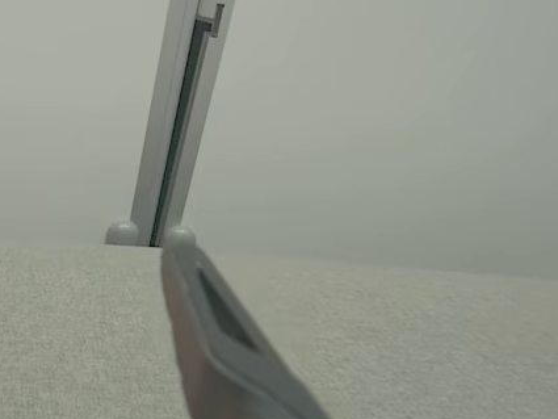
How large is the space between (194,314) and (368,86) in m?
0.734

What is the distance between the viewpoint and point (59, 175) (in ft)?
2.374

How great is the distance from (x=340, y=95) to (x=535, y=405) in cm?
46.7

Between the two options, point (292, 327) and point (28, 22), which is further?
point (28, 22)

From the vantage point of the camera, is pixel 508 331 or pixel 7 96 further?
pixel 7 96

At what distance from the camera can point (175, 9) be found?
2.264 ft

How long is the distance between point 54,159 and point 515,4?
52.7 cm

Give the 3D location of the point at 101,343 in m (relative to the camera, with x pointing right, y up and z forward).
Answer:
(-0.091, -0.072, 0.335)

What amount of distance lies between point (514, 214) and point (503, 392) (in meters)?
0.571

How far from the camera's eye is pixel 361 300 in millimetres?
467

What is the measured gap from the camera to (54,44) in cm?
65.8

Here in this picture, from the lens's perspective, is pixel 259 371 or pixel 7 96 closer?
pixel 259 371

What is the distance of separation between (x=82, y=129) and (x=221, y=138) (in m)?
0.163

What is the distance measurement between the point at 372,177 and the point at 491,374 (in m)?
0.459

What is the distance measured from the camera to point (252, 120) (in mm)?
773

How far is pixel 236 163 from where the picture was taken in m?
0.791

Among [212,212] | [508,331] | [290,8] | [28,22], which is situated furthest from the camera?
[212,212]

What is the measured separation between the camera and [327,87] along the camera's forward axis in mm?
784

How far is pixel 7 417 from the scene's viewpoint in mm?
266

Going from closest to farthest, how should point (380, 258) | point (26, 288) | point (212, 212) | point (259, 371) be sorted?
point (259, 371) → point (26, 288) → point (212, 212) → point (380, 258)

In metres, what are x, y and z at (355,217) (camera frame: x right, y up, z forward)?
(0.087, -0.010, 0.872)

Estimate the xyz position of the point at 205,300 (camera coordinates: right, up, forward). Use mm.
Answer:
(-10, -13, 92)

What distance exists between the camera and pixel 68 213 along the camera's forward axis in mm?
747
